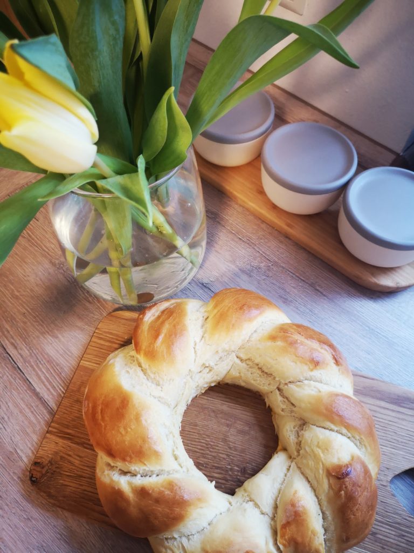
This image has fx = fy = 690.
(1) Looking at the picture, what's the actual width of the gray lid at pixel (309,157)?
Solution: I'd put it at 9.6 centimetres.
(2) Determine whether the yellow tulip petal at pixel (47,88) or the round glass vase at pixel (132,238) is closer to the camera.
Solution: The yellow tulip petal is closer to the camera.
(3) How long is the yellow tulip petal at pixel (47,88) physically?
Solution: Around 7.1 centimetres, longest side.
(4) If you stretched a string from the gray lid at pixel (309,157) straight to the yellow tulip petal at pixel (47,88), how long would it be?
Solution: My estimate is 36.0 centimetres.
